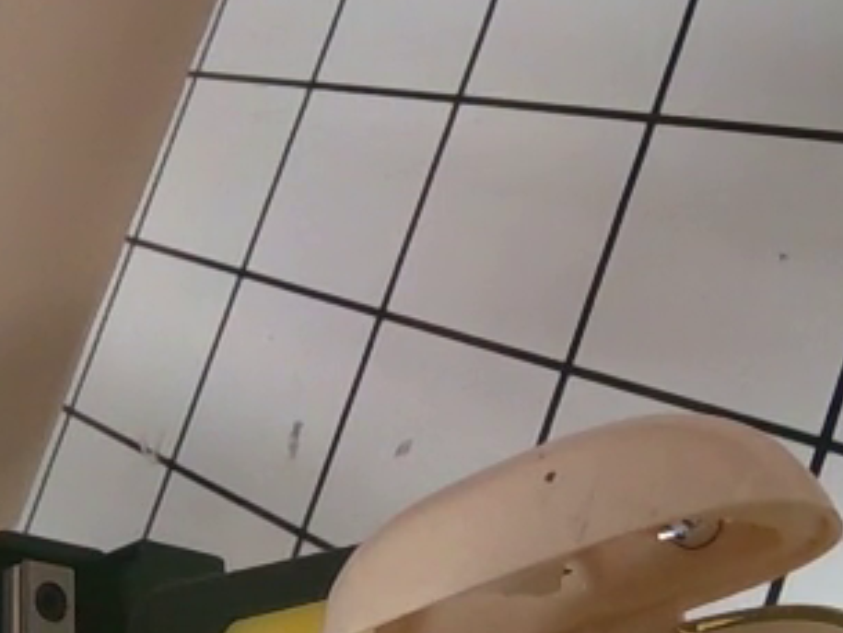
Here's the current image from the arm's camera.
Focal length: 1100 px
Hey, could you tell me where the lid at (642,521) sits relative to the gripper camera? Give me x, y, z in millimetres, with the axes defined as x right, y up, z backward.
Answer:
(19, -16, -91)
